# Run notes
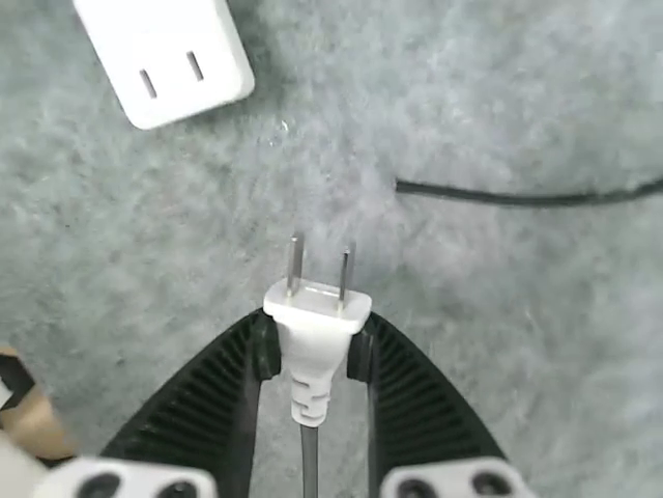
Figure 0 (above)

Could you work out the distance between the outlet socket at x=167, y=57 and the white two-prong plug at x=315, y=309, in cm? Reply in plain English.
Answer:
They're about 7.0 cm apart.
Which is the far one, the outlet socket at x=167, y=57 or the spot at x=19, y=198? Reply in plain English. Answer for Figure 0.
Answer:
The spot at x=19, y=198, by depth.
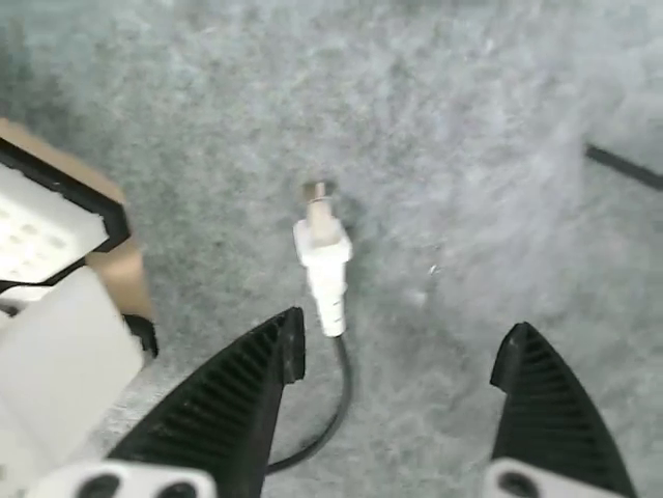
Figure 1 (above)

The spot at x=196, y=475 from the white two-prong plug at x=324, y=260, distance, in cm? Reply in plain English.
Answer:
About 8.6 cm apart.
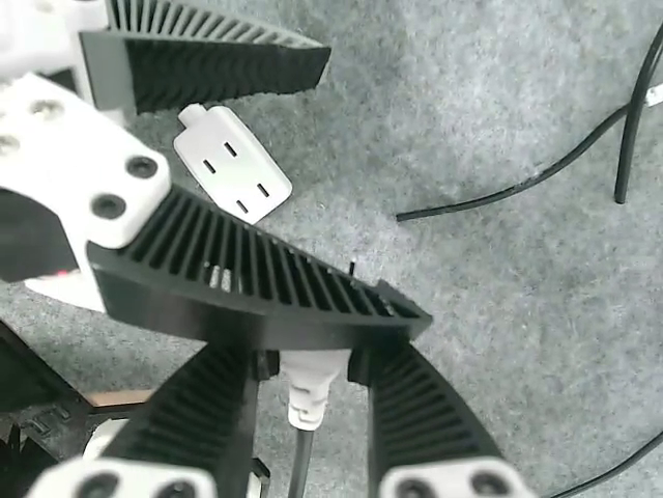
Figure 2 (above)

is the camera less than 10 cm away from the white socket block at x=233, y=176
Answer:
No.
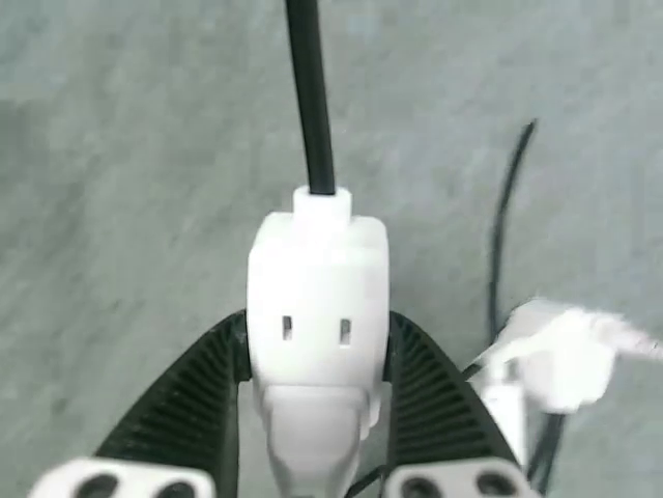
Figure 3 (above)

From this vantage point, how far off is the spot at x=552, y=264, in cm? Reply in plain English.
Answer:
It's about 26.3 cm away.
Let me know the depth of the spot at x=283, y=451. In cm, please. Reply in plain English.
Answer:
I'd estimate 11.4 cm.
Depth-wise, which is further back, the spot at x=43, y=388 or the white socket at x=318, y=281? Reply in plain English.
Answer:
The spot at x=43, y=388 is more distant.
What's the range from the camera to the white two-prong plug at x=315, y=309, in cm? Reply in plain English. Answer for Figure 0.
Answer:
Approximately 12.1 cm.
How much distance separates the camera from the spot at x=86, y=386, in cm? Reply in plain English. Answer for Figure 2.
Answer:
Somewhere near 25.6 cm.
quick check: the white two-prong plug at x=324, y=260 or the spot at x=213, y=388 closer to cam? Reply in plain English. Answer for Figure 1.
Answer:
Going with the spot at x=213, y=388.
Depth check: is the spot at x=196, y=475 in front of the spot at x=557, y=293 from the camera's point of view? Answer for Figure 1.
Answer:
Yes.
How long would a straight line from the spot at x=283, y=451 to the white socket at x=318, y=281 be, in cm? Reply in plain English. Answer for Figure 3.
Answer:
The distance is about 4.2 cm.
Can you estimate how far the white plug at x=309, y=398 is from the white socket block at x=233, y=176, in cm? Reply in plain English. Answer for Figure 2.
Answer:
That's roughly 11.4 cm.
